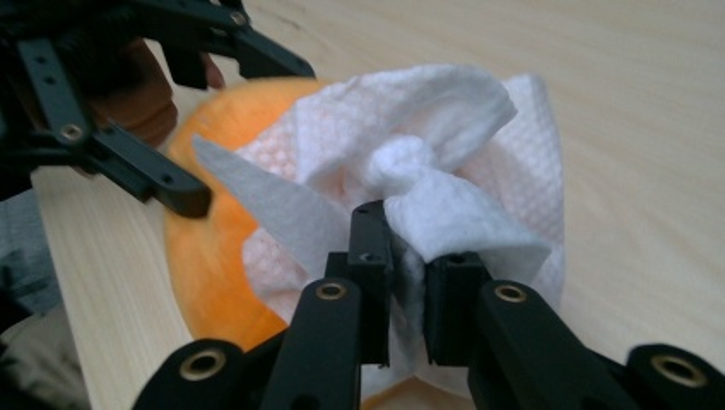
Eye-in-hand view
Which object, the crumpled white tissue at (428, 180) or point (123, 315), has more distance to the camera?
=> Point (123, 315).
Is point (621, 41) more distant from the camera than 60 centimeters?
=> No.
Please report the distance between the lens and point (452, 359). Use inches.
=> 3.0 inches.
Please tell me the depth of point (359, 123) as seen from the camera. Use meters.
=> 0.096 meters.
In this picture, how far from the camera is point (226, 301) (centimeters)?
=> 10.6 centimeters.
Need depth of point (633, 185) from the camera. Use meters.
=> 0.190 meters.
